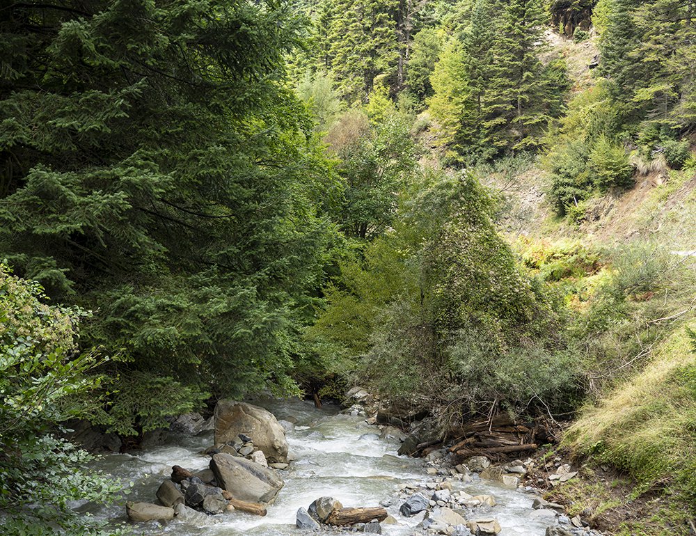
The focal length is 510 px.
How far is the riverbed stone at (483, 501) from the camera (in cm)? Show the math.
Opposite edges: (471, 497), (496, 502)
Physical size ≈ 35.2 cm
Size in pixels = √((496 − 471)² + (502 − 497)²) = 25 px
Distance from the camera = focal length × physical size / size in pixels = 510 × 35.2 / 25 = 718.1 cm
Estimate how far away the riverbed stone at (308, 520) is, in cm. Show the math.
Opposite edges: (299, 508), (318, 529)
Physical size ≈ 36.0 cm
Size in pixels = √((318 − 299)² + (529 − 508)²) = 28 px
Distance from the camera = focal length × physical size / size in pixels = 510 × 36.0 / 28 = 655.7 cm
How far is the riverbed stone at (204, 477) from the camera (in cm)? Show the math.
Opposite edges: (194, 476), (214, 476)
Physical size ≈ 29.9 cm
Size in pixels = 214 − 194 = 20 px
Distance from the camera = focal length × physical size / size in pixels = 510 × 29.9 / 20 = 762.5 cm
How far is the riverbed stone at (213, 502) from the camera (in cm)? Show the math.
Opposite edges: (202, 503), (228, 503)
Physical size ≈ 34.6 cm
Size in pixels = 228 − 202 = 26 px
Distance from the camera = focal length × physical size / size in pixels = 510 × 34.6 / 26 = 678.7 cm
